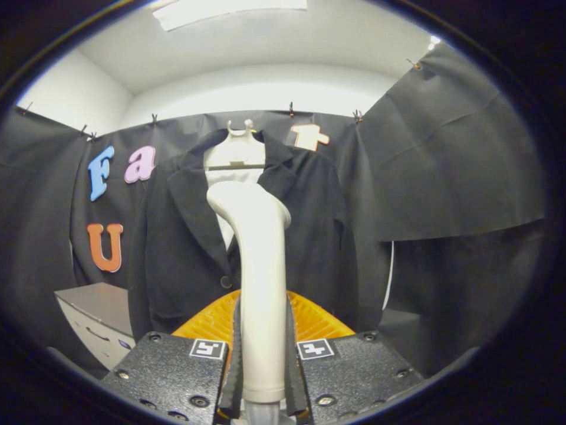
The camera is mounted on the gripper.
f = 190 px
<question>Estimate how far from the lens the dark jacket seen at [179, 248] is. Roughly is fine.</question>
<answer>27 cm</answer>
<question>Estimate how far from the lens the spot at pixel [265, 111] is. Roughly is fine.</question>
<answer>89 cm</answer>
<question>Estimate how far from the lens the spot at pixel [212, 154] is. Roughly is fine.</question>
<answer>36 cm</answer>
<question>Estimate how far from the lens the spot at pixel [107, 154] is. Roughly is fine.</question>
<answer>72 cm</answer>
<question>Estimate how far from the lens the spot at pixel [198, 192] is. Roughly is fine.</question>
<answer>31 cm</answer>
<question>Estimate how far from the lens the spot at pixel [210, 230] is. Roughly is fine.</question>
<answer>29 cm</answer>
